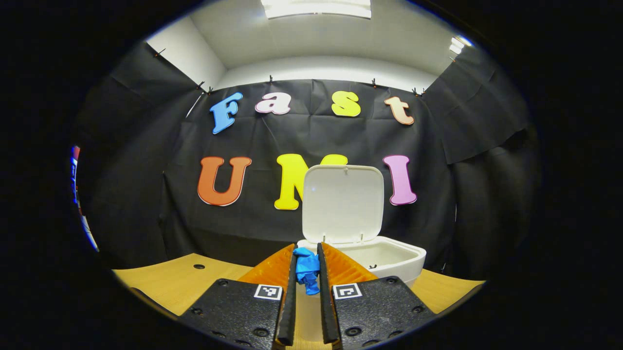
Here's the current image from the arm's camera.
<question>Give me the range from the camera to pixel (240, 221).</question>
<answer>599mm.</answer>
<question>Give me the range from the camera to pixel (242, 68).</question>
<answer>977mm.</answer>
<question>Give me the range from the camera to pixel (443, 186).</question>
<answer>622mm.</answer>
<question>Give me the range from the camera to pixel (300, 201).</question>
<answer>653mm.</answer>
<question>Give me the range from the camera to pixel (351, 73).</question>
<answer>951mm.</answer>
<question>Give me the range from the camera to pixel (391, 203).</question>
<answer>652mm.</answer>
